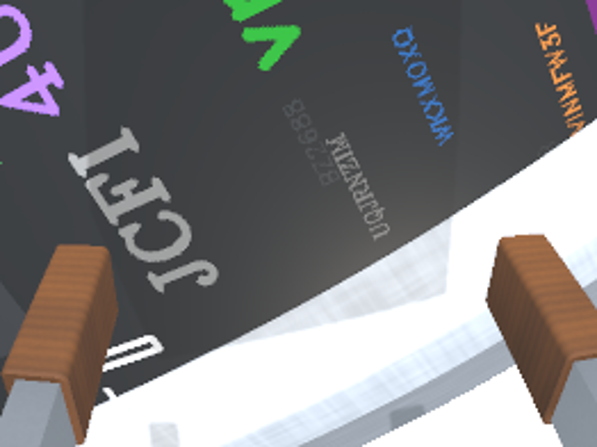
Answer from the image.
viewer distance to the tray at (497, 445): 25.8 cm
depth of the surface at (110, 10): 16.2 cm
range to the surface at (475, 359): 23.2 cm
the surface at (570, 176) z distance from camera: 19.8 cm
